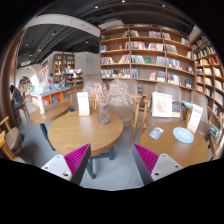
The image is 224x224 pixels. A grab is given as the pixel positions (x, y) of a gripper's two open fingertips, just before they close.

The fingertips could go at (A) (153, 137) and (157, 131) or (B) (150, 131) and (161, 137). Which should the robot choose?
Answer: B

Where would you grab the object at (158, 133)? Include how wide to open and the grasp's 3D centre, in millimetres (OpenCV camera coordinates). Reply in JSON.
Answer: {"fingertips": [[147, 134], [159, 138]], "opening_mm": 79, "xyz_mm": [252, 151, 476]}

